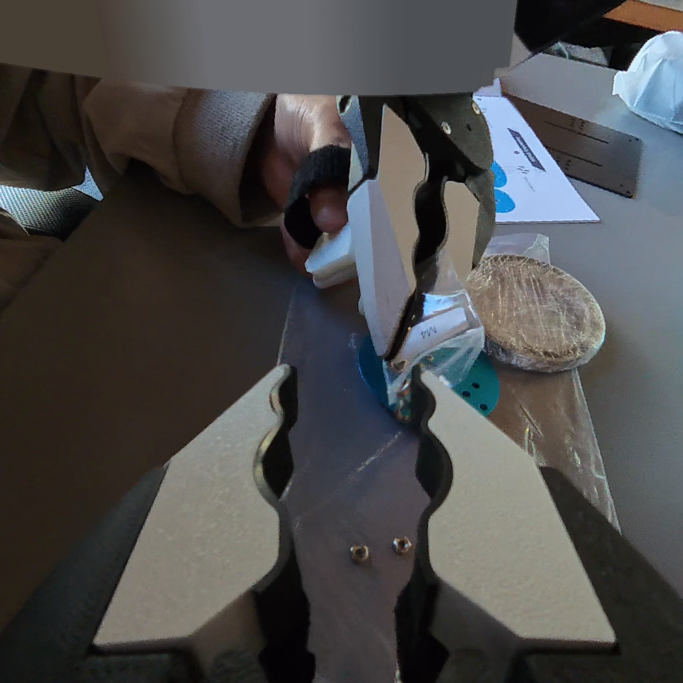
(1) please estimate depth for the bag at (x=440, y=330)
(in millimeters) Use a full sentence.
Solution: From the viewpoint of this photo, the bag at (x=440, y=330) is 157 mm away.
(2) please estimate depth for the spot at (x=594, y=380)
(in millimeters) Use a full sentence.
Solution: The camera is separated from the spot at (x=594, y=380) by 262 mm.
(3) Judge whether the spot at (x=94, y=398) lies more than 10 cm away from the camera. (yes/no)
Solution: yes
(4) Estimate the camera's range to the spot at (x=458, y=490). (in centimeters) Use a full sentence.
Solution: The spot at (x=458, y=490) appears at a camera distance of 8.3 cm.
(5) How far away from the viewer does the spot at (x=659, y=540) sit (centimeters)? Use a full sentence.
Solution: The spot at (x=659, y=540) has a depth from the camera of 19.4 cm.
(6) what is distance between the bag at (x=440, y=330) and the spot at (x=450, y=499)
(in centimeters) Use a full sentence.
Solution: The vector from the bag at (x=440, y=330) to the spot at (x=450, y=499) has a length of 8.4 cm.
